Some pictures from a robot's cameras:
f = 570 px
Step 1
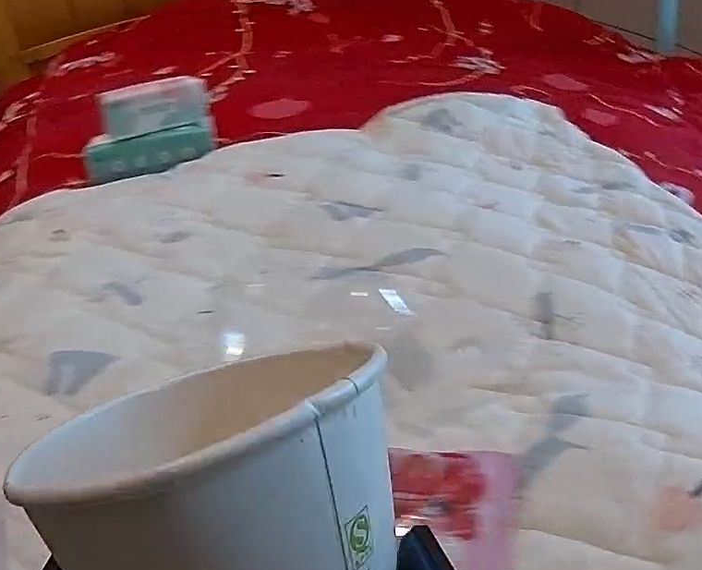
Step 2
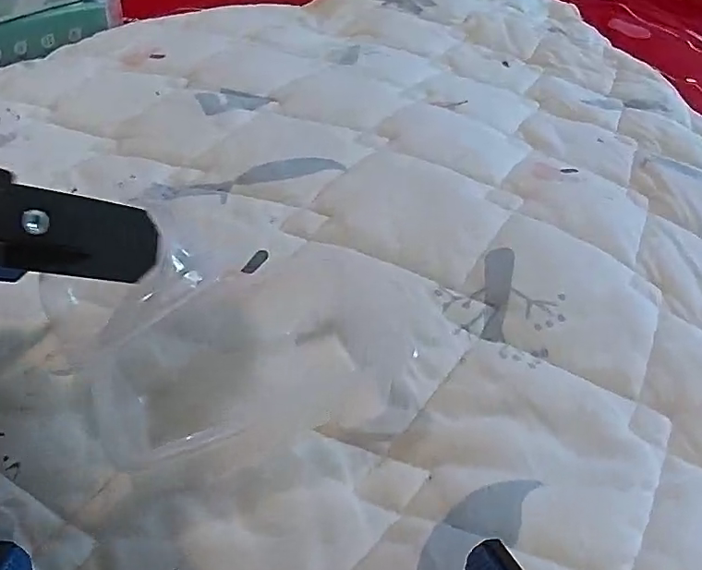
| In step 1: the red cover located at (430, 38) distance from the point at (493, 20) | 245mm |
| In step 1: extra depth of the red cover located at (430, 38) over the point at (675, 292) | 927mm |
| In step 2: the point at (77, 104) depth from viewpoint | 338mm |
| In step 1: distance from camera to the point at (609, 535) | 221mm |
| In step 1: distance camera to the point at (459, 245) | 455mm |
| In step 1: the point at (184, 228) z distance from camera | 496mm |
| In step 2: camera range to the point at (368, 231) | 235mm |
